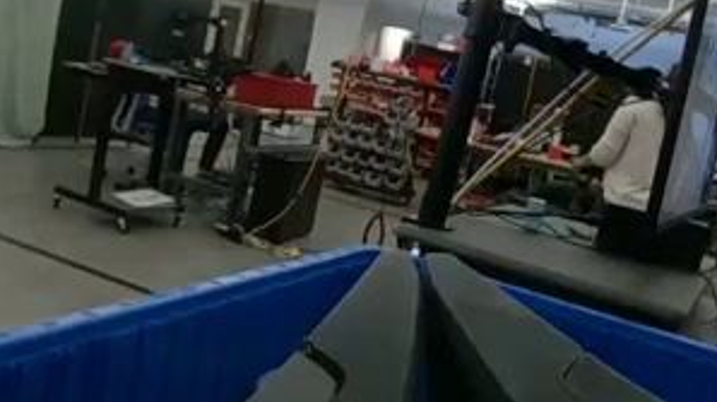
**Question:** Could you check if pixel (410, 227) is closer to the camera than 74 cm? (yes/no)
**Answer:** no

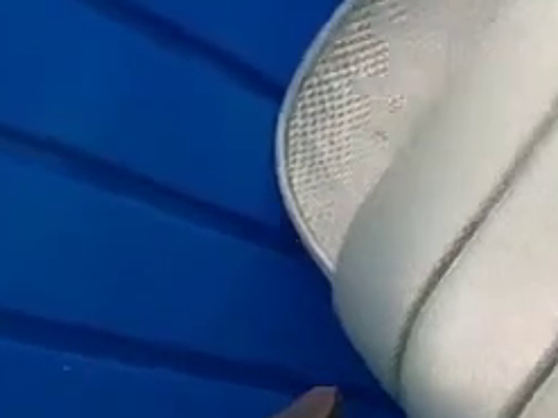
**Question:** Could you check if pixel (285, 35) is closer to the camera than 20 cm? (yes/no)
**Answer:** yes

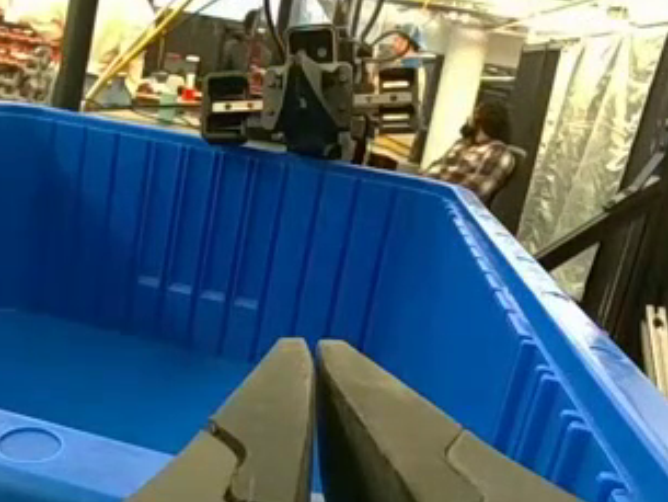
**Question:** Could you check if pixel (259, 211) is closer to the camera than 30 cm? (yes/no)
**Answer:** no

